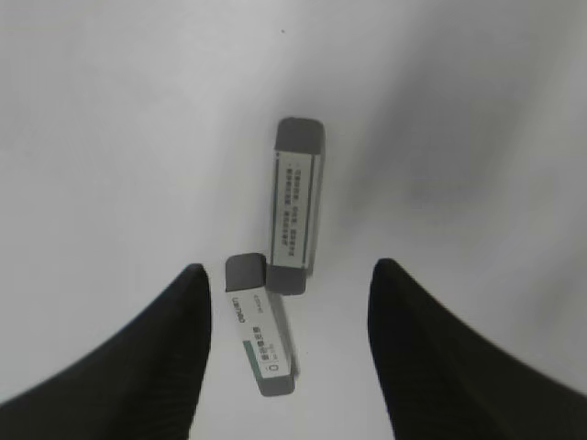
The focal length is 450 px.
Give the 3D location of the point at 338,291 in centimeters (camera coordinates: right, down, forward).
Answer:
(1.7, 3.5, 18.0)

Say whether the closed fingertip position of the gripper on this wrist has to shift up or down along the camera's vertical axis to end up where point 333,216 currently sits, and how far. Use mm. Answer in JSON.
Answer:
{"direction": "up", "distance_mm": 20}

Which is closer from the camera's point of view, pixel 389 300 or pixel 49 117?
pixel 389 300

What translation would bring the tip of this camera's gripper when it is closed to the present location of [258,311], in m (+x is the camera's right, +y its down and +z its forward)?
(-0.013, 0.016, 0.054)

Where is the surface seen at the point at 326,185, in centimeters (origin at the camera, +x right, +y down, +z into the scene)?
(1.1, -0.6, 16.1)

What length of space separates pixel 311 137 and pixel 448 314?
0.257 ft

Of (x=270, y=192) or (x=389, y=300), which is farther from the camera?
(x=270, y=192)

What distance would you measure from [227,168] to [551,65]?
0.109 metres

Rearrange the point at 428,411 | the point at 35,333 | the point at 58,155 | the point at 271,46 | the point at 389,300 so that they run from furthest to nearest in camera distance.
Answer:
the point at 35,333 → the point at 58,155 → the point at 271,46 → the point at 389,300 → the point at 428,411

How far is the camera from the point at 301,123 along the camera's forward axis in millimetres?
151

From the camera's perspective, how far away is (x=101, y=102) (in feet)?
0.507

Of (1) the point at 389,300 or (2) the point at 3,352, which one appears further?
(2) the point at 3,352

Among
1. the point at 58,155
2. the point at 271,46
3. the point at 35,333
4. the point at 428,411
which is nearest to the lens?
the point at 428,411

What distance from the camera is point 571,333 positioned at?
0.179 metres

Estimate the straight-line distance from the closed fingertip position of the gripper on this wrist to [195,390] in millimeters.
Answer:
32

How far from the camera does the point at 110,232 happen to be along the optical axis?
6.93 inches

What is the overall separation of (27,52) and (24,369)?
0.147 m

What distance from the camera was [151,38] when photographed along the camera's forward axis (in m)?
0.145

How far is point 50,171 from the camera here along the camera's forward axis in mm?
167

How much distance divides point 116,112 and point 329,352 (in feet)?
0.418

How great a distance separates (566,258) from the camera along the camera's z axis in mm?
165

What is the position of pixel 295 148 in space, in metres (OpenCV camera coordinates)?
(0.000, -0.018, 0.149)

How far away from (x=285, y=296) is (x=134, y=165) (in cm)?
7.7

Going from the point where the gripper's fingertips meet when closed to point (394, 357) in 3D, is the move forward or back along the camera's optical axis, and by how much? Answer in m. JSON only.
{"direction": "back", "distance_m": 0.022}

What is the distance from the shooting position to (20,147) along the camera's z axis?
0.537 feet

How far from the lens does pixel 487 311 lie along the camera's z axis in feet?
0.583

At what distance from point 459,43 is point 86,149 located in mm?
130
